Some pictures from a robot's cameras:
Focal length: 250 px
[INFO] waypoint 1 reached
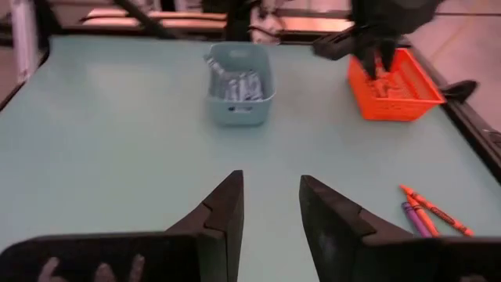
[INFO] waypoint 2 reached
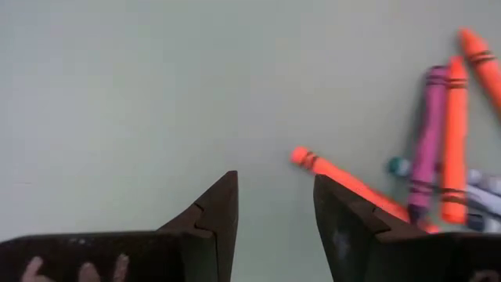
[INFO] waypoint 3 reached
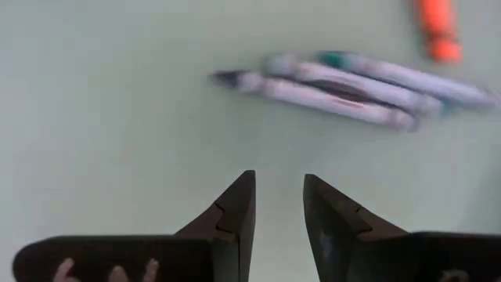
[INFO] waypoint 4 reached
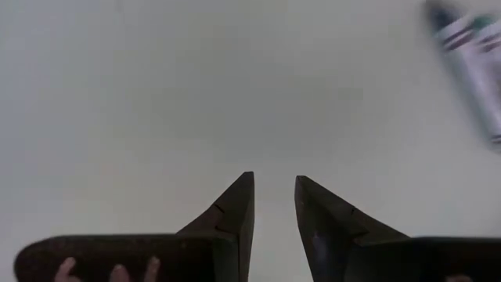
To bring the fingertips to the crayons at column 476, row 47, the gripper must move ten centimetres to the right, six centimetres up and four centimetres forward.
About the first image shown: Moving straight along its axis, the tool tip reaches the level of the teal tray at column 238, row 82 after thirty-four centimetres.
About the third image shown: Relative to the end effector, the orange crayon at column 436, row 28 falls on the right.
